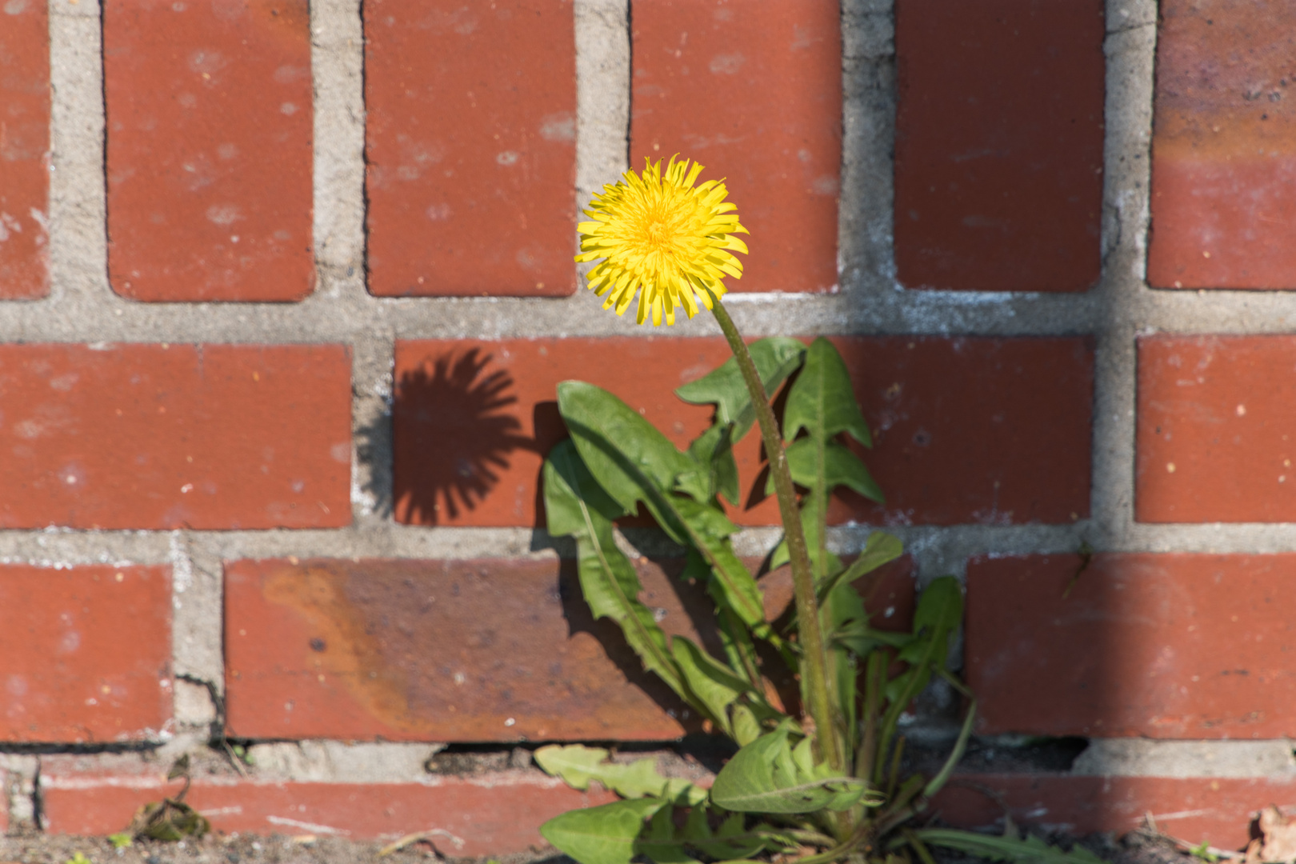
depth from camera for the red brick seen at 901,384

38.2 cm

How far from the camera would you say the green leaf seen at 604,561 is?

38.1 cm

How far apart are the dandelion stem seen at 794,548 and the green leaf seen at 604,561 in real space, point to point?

7.5 cm

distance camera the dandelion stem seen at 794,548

33.1 cm

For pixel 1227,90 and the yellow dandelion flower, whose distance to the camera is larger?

pixel 1227,90

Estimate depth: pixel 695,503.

37.8 cm

